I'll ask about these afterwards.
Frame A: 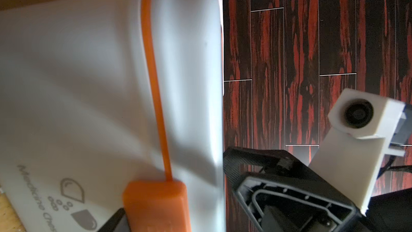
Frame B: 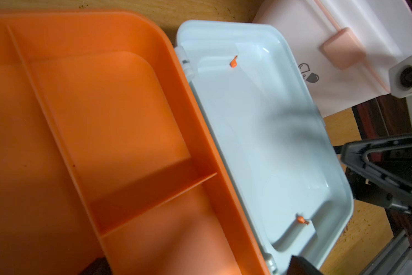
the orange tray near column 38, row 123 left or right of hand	left
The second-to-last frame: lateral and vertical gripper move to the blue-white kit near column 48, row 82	0.072 meters left, 0.064 meters up
